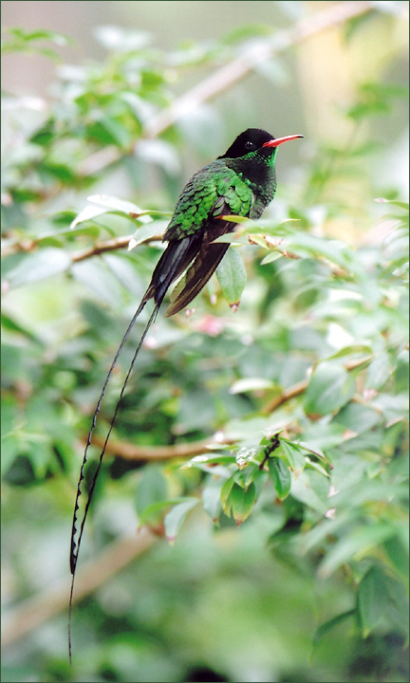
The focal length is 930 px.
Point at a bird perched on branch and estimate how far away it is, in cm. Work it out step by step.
Pixel: (198, 249)
Edges: (73, 583), (255, 128)
Apparent size = √((255 − 73)² + (583 − 128)²) = 490 px
Physical size ≈ 18.5 cm
Depth = focal length × physical size ÷ apparent size = 930 × 18.5 ÷ 490 = 35.1 cm
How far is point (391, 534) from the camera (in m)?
0.370
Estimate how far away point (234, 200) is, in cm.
35.1
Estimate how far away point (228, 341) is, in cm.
49.4
